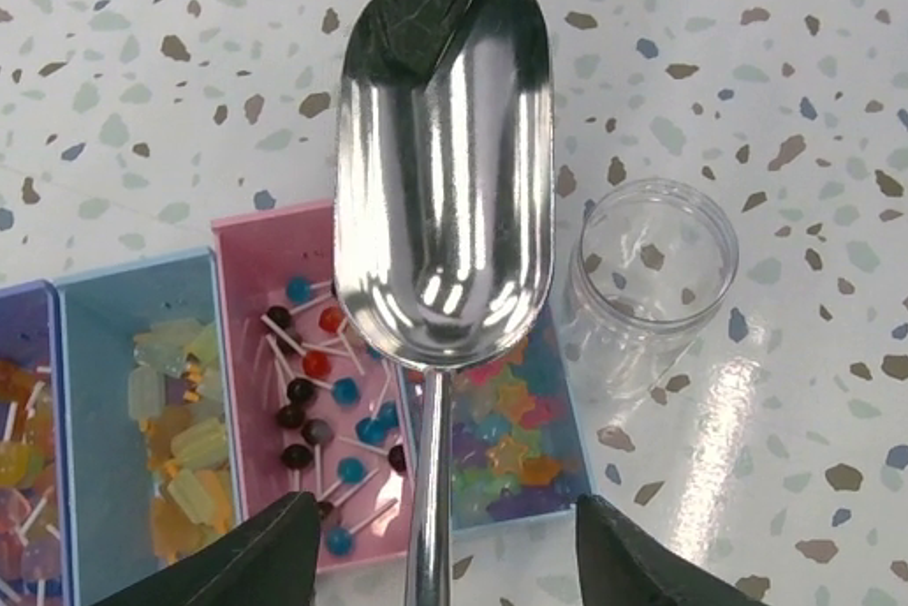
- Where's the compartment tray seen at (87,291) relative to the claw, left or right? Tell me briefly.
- Easy: left.
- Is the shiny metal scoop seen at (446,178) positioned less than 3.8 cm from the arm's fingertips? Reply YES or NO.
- NO
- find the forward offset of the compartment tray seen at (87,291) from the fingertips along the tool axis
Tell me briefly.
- Approximately 17.0 cm.
